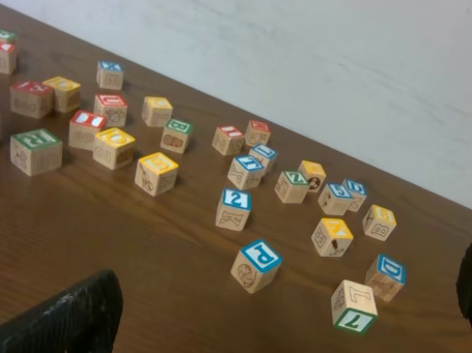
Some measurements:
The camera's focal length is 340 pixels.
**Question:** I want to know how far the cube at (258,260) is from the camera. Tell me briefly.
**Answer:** Approximately 29.1 centimeters.

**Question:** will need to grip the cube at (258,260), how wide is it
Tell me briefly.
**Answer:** The cube at (258,260): about 4.1 centimeters.

